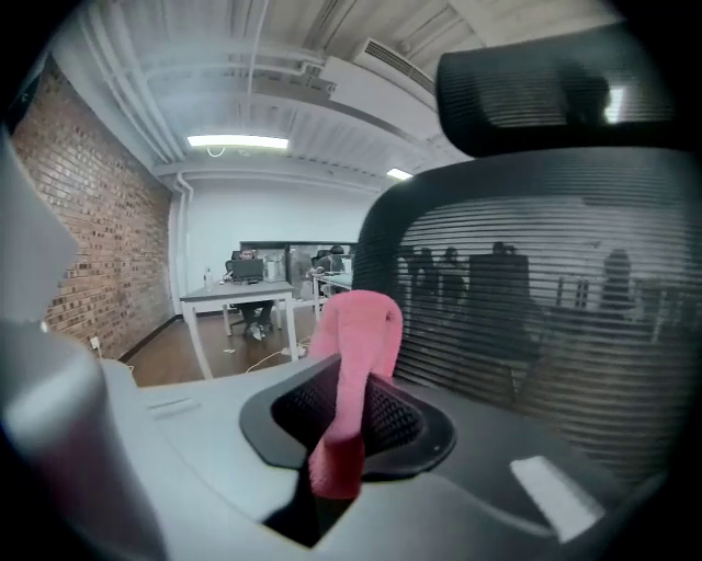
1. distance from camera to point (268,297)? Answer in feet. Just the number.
3.5
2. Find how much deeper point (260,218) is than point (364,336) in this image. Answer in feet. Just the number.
9.0
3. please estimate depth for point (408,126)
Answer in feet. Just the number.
5.4
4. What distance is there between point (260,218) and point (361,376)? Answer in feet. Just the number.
11.3
